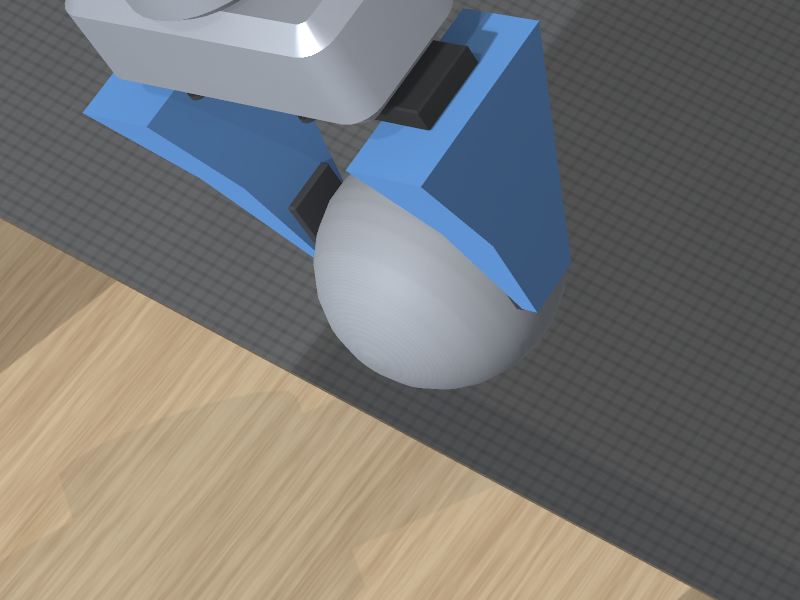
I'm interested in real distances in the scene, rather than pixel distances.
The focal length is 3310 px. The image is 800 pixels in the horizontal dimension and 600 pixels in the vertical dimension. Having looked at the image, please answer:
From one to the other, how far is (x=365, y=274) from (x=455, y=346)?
0.082ft

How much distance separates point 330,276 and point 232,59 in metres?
0.08

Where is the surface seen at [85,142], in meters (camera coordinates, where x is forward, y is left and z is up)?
(2.150, 0.204, 0.102)

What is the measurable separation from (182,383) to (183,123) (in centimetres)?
42.0

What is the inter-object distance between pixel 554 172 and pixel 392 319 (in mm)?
51

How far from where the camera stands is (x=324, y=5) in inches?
25.64

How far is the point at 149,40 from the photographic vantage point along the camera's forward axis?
0.69 metres

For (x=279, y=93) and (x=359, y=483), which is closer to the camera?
(x=279, y=93)

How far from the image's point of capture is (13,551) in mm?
1090

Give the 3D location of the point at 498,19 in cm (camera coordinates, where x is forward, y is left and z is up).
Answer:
(68.0, -2.0, 5.8)

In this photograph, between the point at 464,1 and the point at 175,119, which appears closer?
the point at 175,119

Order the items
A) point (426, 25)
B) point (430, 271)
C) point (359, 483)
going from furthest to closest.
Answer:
point (359, 483), point (430, 271), point (426, 25)

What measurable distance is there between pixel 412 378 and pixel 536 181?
2.52 inches

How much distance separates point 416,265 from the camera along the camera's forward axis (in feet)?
2.35

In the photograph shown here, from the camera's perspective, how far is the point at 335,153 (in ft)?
7.07

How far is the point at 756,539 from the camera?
1993 mm

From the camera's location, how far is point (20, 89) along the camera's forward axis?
2174mm

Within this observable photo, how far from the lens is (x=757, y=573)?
197.8 cm

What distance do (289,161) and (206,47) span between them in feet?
0.26

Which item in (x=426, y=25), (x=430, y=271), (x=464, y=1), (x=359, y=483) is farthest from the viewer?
(x=464, y=1)

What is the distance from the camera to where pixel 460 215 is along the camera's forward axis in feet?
2.21

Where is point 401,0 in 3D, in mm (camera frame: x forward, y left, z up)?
(661, 0, 60)
